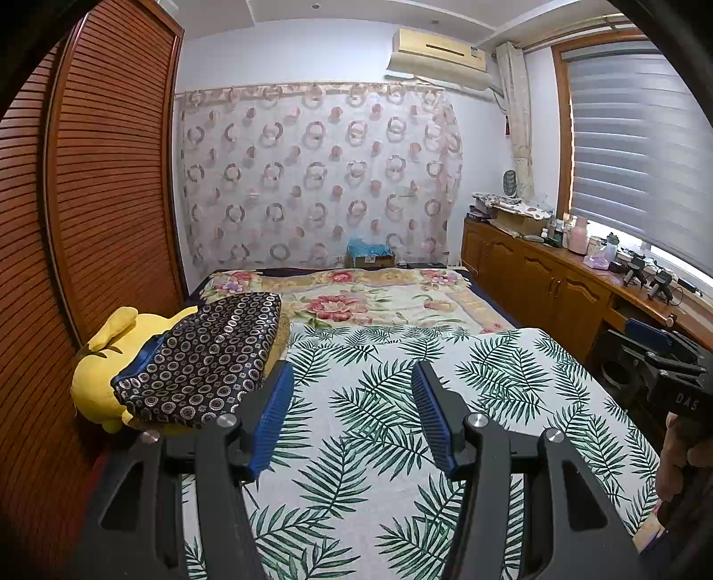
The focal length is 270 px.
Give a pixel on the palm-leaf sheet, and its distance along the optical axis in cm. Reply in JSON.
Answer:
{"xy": [401, 424], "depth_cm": 32.1}

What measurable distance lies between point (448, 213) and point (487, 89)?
1.290 meters

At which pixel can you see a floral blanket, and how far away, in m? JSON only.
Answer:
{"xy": [357, 303], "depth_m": 1.227}

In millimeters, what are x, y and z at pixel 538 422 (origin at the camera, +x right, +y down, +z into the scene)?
(263, 179, 294)

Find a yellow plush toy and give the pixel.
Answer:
[96,379]

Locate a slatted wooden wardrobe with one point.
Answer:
(88, 201)

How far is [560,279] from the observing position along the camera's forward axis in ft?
4.044

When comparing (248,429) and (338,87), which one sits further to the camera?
(338,87)

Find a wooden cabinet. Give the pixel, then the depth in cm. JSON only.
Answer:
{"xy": [561, 286], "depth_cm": 121.5}

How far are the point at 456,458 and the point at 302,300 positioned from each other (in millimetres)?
1193

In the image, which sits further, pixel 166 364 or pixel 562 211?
pixel 562 211

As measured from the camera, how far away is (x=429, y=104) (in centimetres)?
171.9

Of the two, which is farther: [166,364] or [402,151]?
[402,151]

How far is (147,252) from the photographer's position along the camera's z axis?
827 mm

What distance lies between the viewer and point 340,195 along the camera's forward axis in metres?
1.968

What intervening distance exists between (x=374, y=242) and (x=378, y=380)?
1.827 m

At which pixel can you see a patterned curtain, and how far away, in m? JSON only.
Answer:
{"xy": [321, 178], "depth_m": 1.892}

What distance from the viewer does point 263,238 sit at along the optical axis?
6.487ft

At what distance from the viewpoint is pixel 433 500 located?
22.0cm

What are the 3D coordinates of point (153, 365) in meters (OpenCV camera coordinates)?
(-0.244, 0.085, 0.262)

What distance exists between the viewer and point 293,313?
3.654ft

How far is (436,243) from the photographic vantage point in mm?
2198

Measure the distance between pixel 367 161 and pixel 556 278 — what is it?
1532mm
